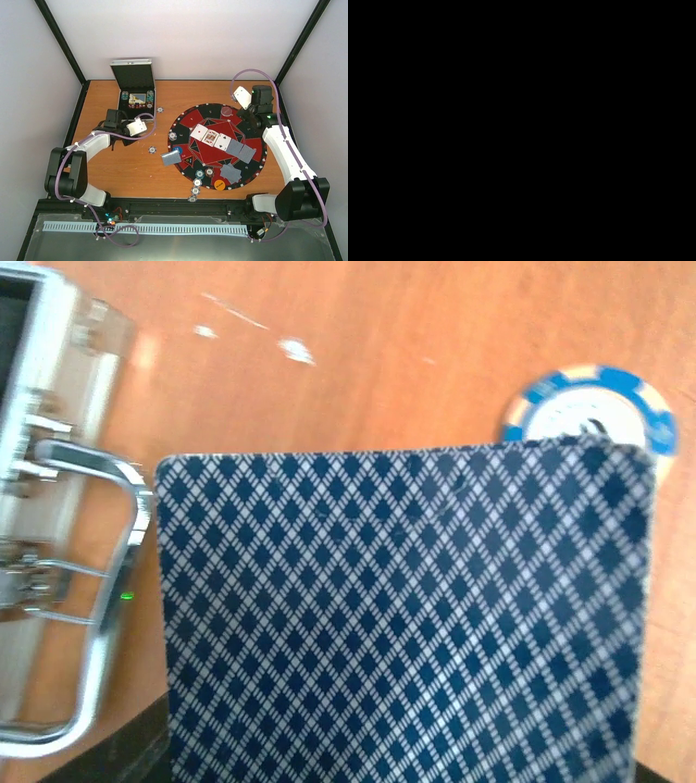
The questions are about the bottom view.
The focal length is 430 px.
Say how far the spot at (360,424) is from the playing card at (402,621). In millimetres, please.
approx 88 millimetres
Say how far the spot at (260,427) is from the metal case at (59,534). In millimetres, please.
approx 86 millimetres
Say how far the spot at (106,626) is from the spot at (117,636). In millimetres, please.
approx 6 millimetres
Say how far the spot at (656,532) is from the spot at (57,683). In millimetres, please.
approx 200 millimetres
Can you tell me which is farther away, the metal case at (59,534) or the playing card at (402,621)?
the metal case
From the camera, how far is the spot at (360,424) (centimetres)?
That's 13.1 centimetres.
